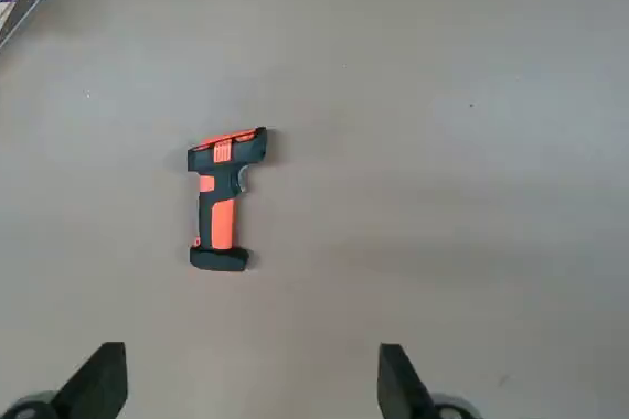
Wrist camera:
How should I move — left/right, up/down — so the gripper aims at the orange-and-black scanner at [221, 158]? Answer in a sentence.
The offset is 2.6 inches to the left and 2.7 inches up.
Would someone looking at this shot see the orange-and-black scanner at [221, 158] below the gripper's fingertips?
No.
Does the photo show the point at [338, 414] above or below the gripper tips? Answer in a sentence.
In the photo, the point at [338, 414] is below the gripper tips.
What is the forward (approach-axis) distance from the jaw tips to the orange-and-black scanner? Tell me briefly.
Approx. 14.9 inches.
